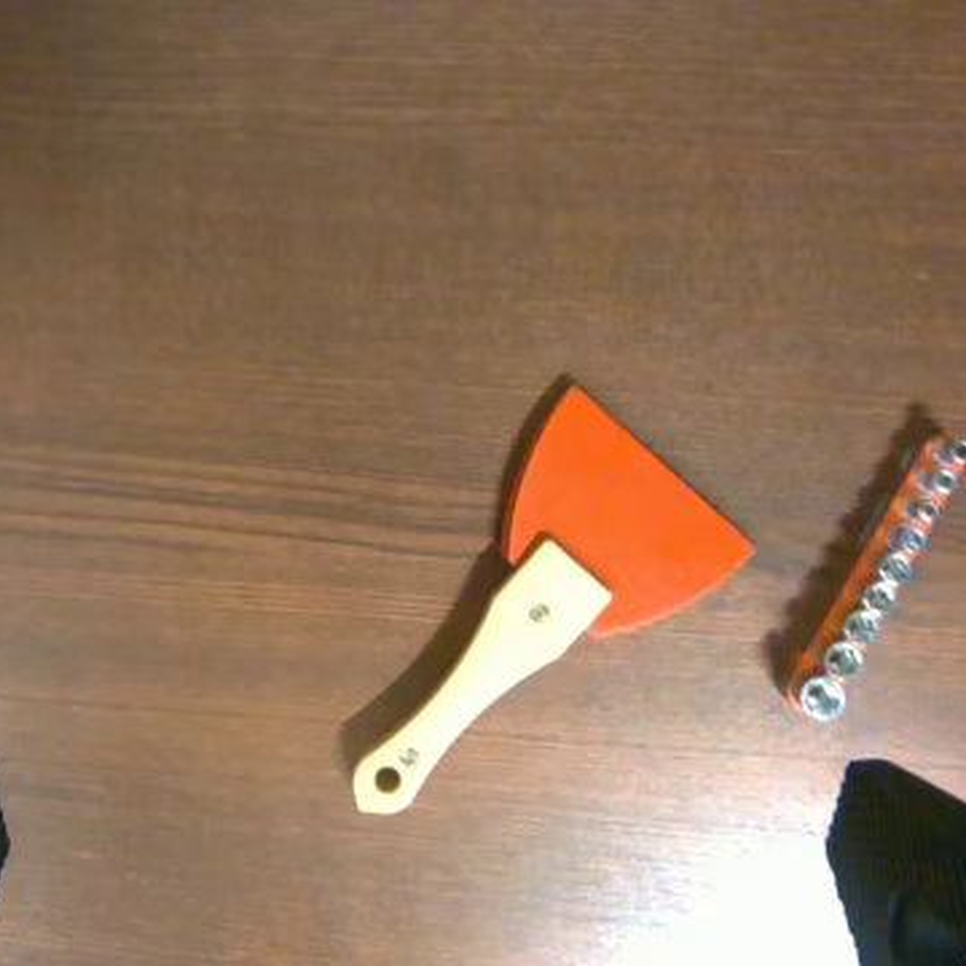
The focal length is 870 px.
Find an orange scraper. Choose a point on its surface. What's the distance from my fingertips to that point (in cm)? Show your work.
Where the fingertips would meet: at (405, 800), depth: about 9.5 cm
Orange scraper: at (564, 575), depth: about 33.6 cm
Forward = object depth - fingertip depth = 33.6 - 9.5 = 24.1 cm
Right of the fingertips: about 6.1 cm
Down from the fingertips: about 0.2 cm
Distance = sqrt(forward^2 + right^2 + down^2) = sqrt(24.1^2 + 6.1^2 + 0.2^2) = 24.9 cm
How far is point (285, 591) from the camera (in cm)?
35.8
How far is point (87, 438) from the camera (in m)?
0.362
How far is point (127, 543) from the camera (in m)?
0.361
